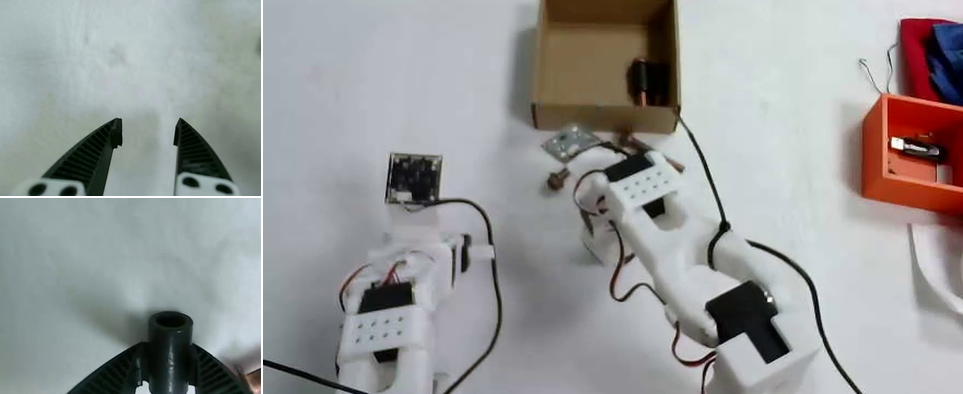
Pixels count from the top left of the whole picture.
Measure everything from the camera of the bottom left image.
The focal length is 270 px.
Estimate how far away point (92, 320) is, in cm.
11.5
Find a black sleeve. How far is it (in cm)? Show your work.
Position in the image: (171, 351)
Endpoints: (148, 355), (188, 355)
Apparent span = 188 - 148 = 40 px
Real span: about 1.7 cm
Distance from the camera = focal length * real span / apparent span = 270 * 1.7 / 40 = 11.5 cm
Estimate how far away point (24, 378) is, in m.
0.130
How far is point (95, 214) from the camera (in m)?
0.096
